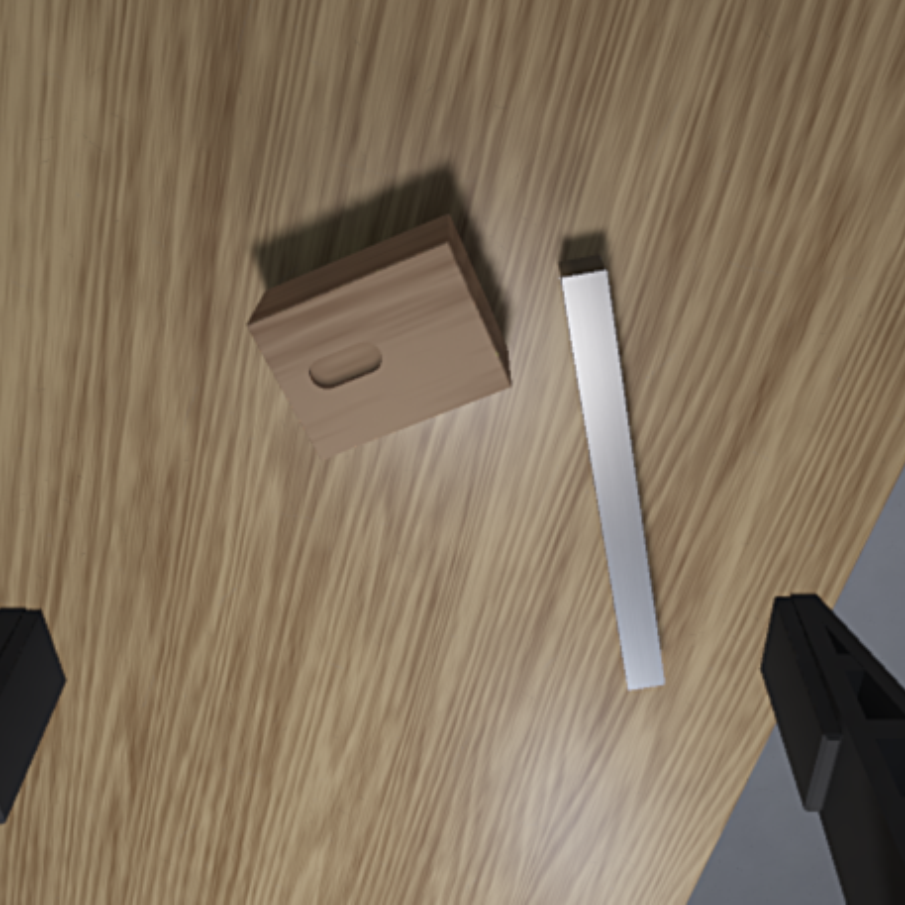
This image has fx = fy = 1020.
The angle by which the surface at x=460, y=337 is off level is 0 deg.
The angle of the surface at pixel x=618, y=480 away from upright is 90 deg.
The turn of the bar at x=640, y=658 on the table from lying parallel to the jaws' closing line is 80 deg.
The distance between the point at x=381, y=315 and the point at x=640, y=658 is 19.7 cm.
